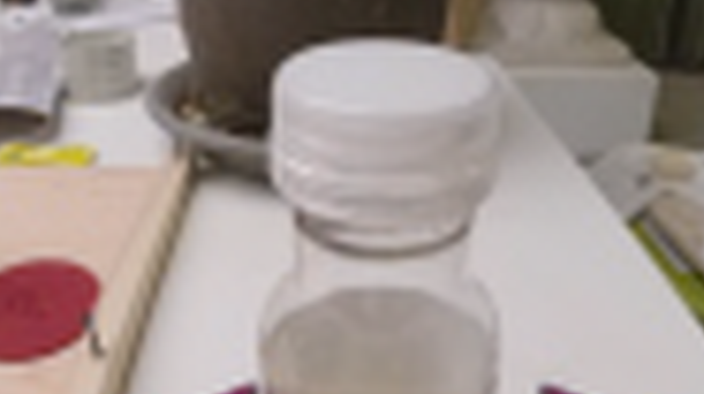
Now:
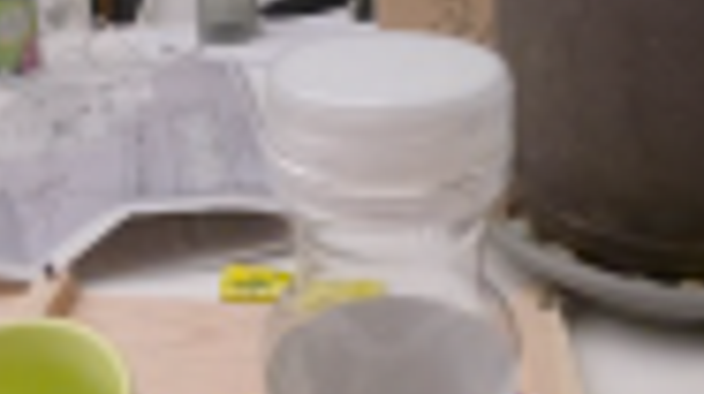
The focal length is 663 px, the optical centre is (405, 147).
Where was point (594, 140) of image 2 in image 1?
[213, 43]
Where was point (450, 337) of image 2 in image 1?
moved
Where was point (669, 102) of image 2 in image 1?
[247, 9]
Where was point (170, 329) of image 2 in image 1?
out of view
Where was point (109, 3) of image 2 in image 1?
out of view
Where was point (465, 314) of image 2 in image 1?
moved
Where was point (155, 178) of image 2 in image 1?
out of view
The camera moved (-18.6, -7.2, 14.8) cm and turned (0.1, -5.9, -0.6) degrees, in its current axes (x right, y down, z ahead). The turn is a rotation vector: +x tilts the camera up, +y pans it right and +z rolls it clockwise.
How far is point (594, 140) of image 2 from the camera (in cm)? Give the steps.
Same point in image 1: (213, 43)
Lens distortion: too large to triangulate
Depth by eye ~ 32.6 cm
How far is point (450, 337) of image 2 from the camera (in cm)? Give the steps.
Same point in image 1: it moved, so can't triangulate
Depth by eye ~ 10.8 cm
